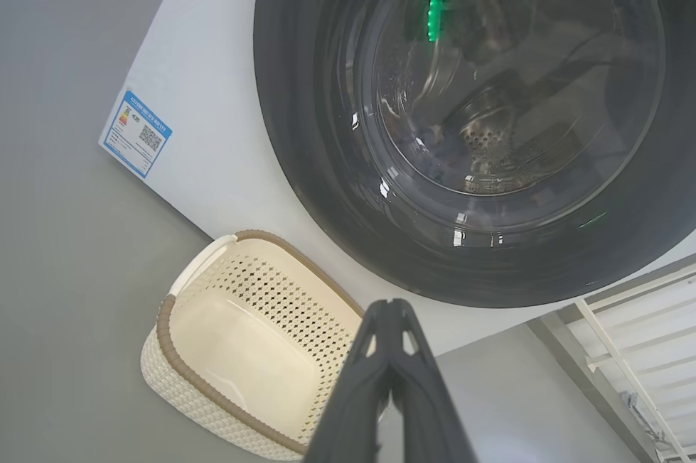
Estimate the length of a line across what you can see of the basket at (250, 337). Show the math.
Real size ≈ 24.4 cm
Edge pixels: (211, 431), (290, 245)
Size in pixels = √((290 - 211)² + (431 - 245)²) = 202 px
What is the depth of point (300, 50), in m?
0.33
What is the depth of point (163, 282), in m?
0.47
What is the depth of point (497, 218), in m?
0.42
